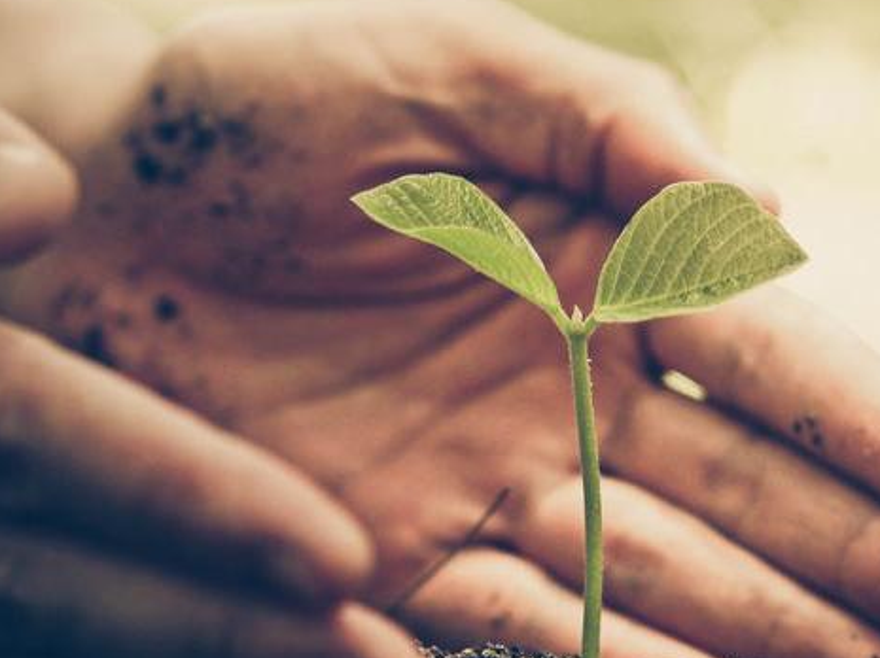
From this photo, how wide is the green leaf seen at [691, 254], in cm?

2.2 centimetres

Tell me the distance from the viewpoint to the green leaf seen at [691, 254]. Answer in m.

0.300 metres

